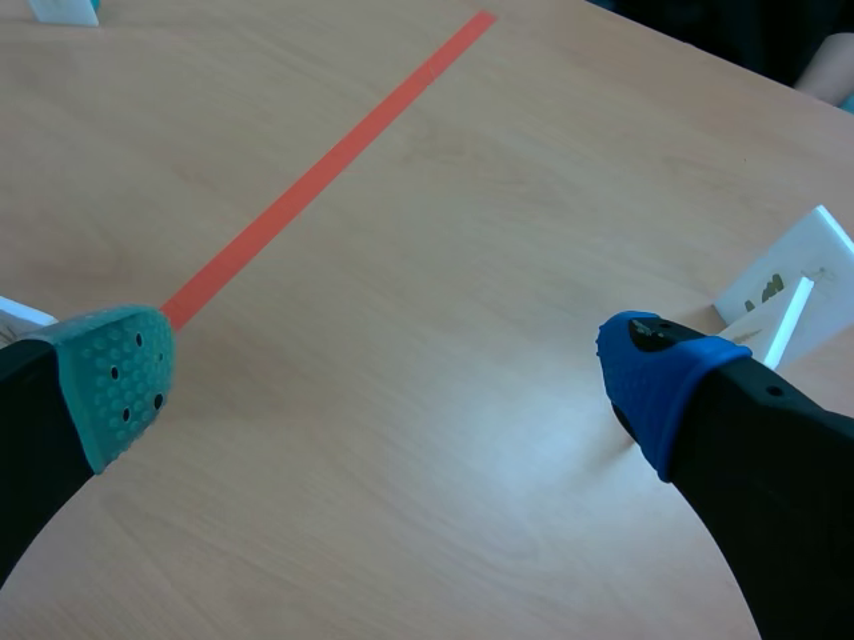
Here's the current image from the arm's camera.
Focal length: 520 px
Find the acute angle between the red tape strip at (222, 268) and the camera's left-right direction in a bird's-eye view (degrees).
approx. 58°
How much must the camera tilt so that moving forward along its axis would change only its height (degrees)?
approx. 29°
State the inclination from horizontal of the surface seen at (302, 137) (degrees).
approx. 0°
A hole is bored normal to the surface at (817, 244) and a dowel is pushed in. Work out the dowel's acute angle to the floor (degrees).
approx. 3°
